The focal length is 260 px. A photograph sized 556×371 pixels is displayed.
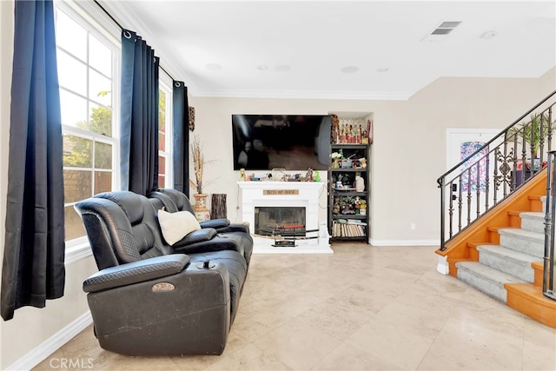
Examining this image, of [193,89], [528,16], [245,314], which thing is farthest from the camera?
[193,89]

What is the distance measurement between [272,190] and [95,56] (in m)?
2.91

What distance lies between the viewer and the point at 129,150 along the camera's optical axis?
242 centimetres

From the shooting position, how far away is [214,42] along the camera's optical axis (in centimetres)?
301

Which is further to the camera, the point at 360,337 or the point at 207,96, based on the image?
the point at 207,96

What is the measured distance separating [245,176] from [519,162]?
449 centimetres

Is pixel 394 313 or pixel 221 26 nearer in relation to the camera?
pixel 394 313

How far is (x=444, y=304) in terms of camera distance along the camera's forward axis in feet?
7.68

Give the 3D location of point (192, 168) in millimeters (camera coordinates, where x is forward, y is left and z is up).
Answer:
(4559, 1506, 291)

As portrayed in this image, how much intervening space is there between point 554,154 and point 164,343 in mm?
3171

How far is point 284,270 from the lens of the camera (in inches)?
129

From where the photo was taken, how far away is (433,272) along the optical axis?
10.5ft

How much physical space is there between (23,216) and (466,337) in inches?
115

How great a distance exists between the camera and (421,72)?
3.81m

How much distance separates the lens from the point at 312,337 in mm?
1814

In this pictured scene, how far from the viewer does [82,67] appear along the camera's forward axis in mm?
2156

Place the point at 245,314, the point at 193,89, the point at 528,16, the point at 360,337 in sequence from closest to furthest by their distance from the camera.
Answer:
the point at 360,337, the point at 245,314, the point at 528,16, the point at 193,89

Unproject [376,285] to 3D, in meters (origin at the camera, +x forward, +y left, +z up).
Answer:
(2.80, -1.06, -1.08)

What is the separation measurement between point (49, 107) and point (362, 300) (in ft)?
9.19

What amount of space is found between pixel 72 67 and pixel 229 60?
187 cm

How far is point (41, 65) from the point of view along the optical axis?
4.84 feet

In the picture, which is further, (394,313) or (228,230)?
(228,230)

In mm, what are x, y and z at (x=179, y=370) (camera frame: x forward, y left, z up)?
(1474, 561, -1053)
